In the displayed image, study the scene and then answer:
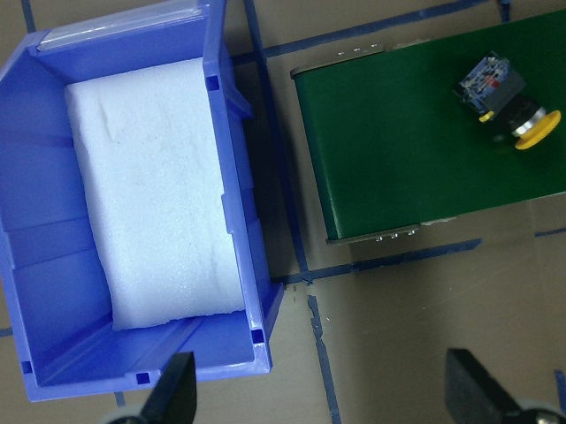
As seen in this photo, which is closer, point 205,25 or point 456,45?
point 456,45

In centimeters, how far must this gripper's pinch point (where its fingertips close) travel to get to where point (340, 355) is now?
30.3

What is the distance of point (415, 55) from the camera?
344mm

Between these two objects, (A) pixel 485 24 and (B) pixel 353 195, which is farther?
(A) pixel 485 24

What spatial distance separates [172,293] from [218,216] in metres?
0.094

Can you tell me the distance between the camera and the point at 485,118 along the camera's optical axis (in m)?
0.331

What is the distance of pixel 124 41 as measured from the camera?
0.375m

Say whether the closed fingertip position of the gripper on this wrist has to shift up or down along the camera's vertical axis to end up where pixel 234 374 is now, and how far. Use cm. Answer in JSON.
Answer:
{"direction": "down", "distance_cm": 6.5}

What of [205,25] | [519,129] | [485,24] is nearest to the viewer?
[519,129]

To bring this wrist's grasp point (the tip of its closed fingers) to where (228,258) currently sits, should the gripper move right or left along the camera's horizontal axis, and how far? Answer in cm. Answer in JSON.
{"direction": "left", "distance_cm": 7.0}

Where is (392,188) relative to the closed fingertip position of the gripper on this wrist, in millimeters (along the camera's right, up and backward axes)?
(80, 79, -194)

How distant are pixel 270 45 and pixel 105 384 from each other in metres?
0.347

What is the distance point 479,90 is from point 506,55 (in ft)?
0.139

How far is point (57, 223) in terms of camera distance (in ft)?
1.240

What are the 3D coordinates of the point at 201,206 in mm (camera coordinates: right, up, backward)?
(-85, 8, -411)

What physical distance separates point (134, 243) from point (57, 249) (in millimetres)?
72

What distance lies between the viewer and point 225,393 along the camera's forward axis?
460 millimetres

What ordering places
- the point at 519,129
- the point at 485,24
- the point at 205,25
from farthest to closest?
1. the point at 485,24
2. the point at 205,25
3. the point at 519,129

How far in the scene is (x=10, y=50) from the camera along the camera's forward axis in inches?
17.65

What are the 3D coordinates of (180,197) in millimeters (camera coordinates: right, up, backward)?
(-105, 16, -412)

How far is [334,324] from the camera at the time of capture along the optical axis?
442mm

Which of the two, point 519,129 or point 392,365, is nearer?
point 519,129

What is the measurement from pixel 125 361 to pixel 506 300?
1.227 feet

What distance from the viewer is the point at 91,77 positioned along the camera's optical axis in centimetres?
41.1

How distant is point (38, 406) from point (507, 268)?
0.553m

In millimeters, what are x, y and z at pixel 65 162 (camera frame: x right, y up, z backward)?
(-217, 51, -404)

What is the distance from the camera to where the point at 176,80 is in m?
0.404
